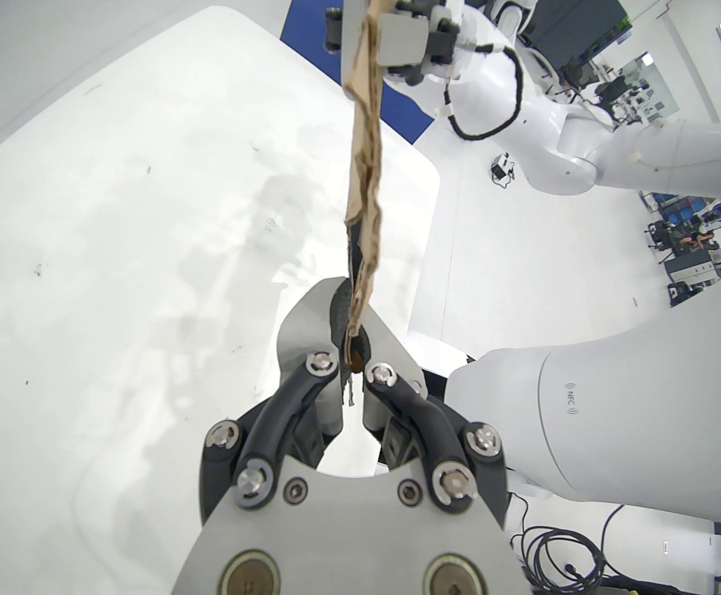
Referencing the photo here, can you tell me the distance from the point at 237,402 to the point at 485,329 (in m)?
1.732

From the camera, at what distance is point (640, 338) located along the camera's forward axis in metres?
0.286

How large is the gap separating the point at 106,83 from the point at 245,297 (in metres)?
0.363

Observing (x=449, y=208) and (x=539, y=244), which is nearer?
(x=449, y=208)

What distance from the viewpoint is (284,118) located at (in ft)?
1.558

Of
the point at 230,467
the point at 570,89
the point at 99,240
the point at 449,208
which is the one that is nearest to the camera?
the point at 230,467

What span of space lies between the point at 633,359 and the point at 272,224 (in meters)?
0.486

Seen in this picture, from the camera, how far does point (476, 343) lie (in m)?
1.639

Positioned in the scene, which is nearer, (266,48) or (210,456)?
(210,456)

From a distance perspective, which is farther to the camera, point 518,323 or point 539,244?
point 539,244

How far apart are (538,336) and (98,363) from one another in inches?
95.64

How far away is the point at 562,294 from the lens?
2399mm

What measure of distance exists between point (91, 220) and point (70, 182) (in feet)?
0.180

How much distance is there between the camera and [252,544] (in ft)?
0.164

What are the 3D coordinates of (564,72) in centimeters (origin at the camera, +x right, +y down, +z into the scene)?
(337.7, -367.3, 387.1)

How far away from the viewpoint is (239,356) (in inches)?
13.06

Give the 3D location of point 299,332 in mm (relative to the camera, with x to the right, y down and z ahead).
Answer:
(-20, 11, 104)

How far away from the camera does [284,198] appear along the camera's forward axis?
42.9cm

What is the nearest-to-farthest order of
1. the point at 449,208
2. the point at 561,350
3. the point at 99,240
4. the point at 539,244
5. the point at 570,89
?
the point at 99,240, the point at 561,350, the point at 449,208, the point at 539,244, the point at 570,89

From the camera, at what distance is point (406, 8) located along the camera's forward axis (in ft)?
0.490

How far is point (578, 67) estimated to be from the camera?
3736mm

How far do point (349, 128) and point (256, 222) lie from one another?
32.0 centimetres

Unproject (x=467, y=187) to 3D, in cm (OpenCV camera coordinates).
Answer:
(93.0, -92.9, 211.8)
